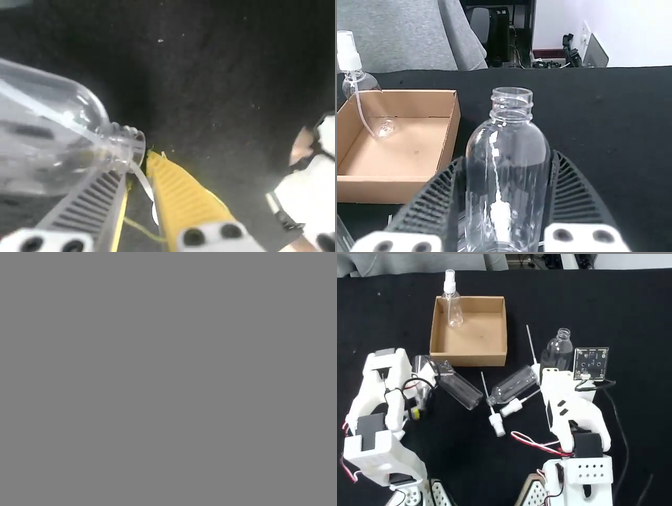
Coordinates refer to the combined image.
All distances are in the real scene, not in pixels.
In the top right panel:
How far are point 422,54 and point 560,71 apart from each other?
273 millimetres

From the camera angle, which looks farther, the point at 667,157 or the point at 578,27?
the point at 578,27

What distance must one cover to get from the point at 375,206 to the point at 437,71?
0.909 ft

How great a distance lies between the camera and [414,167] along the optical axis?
1.020 feet

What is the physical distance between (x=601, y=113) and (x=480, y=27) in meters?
0.54

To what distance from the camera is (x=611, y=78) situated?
429 millimetres

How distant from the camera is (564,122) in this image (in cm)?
35.6

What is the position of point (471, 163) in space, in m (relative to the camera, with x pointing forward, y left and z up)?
(0.123, 0.016, -0.021)

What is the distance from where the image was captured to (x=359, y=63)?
0.930 feet

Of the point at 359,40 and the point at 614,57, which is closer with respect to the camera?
the point at 359,40

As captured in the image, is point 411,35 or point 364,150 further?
point 411,35

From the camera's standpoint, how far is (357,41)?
1.512ft

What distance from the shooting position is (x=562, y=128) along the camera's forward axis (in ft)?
1.15

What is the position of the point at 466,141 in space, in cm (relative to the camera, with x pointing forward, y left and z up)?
(33.7, 5.0, -2.6)

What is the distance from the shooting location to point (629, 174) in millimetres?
292

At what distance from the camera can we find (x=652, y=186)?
0.919 feet

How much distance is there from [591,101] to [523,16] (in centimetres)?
120.1
